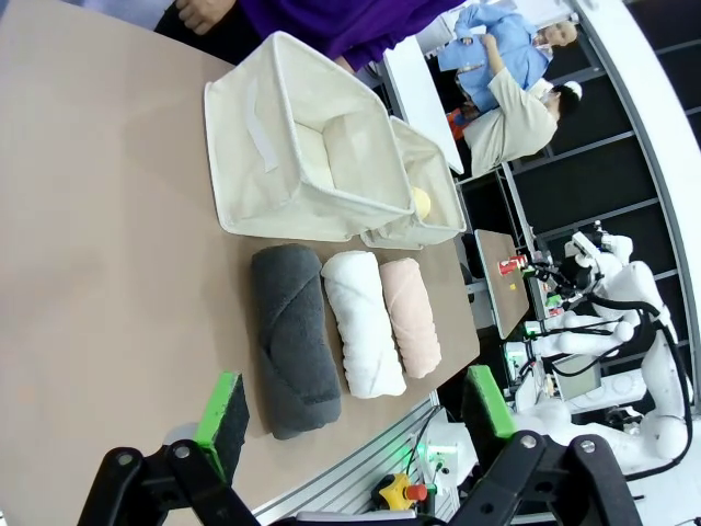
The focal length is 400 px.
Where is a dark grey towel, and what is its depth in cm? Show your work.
Pixel: (290, 341)
Edge pixels: (280, 245), (306, 431)
Span in pixels = sqrt((306 - 280)^2 + (431 - 245)^2) = 188 px
Real span ≈ 20.6 cm
Distance from the camera = focal length * real span / span in pixels = 400 * 20.6 / 188 = 43.8 cm
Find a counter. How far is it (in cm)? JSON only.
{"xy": [100, 275], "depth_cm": 30.8}
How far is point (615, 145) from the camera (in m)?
3.090
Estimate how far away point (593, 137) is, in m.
3.211
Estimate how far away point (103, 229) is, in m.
0.320
